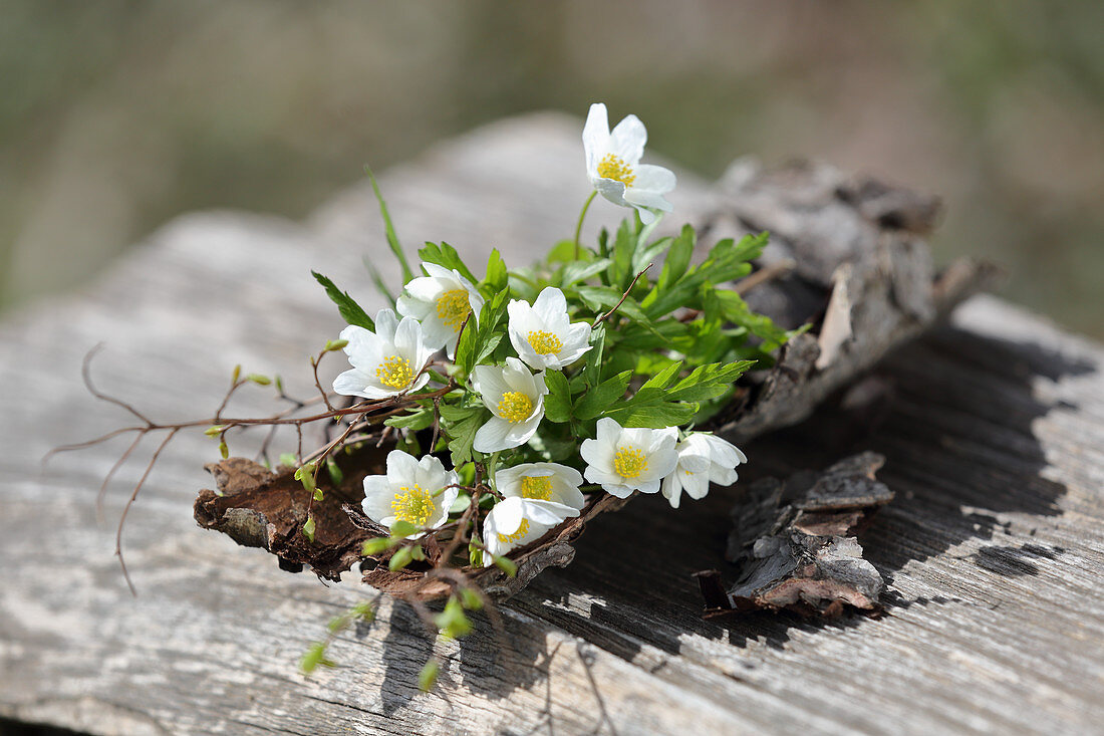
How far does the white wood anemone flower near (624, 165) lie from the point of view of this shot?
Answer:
Depth: 325 mm.
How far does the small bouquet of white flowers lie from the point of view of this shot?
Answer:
Depth: 296 mm.
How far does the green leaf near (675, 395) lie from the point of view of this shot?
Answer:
Depth: 304 mm.
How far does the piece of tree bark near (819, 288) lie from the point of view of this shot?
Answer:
Depth: 414 mm.
